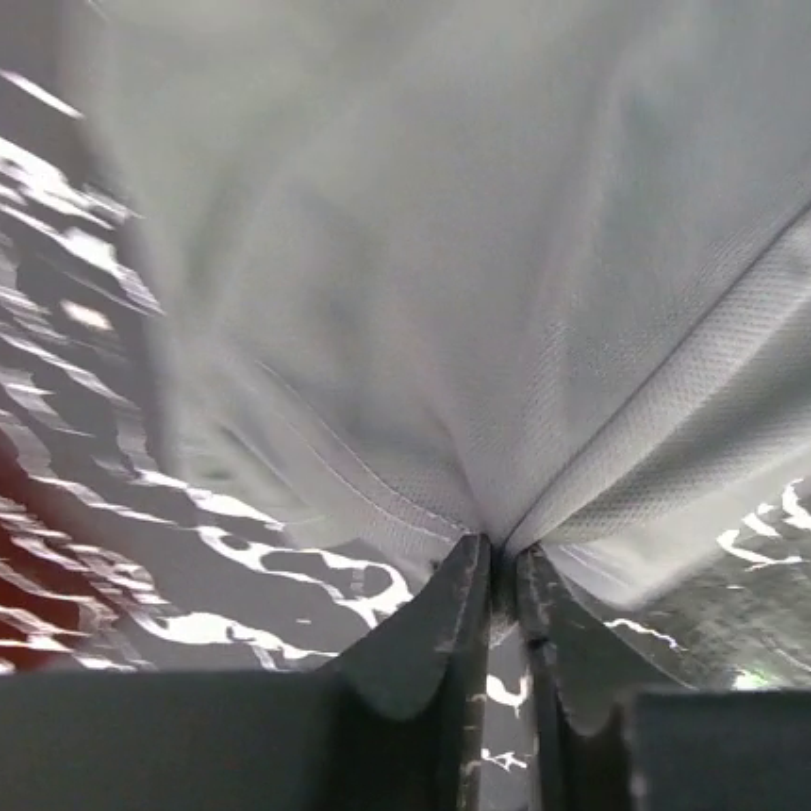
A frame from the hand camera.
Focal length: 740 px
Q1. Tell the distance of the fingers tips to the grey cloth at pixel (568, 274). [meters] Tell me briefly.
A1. Estimated at 0.076 m.

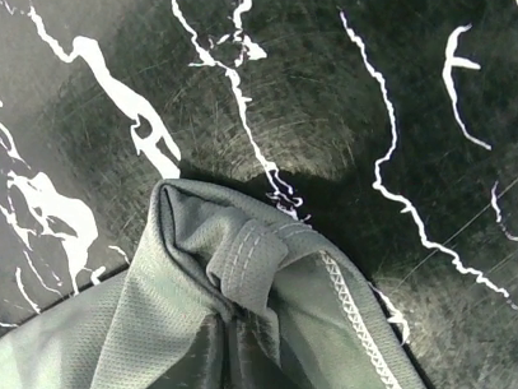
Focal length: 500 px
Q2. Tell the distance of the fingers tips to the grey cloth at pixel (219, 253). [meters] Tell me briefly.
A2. Estimated at 0.026 m.

